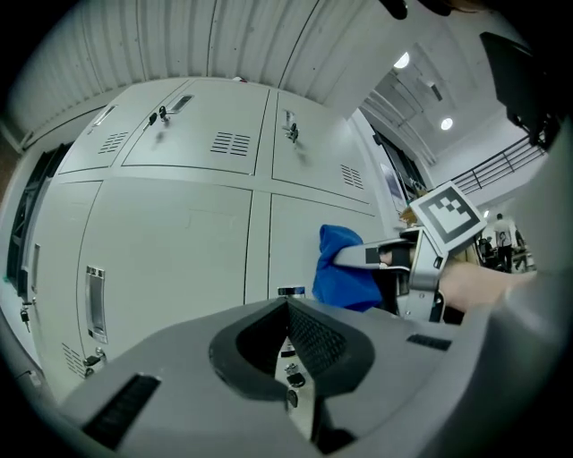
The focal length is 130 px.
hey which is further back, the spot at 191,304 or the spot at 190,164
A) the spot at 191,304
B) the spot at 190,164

B

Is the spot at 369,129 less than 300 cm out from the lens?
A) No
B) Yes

B

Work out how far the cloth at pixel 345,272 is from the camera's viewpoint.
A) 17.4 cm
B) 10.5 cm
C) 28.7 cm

A

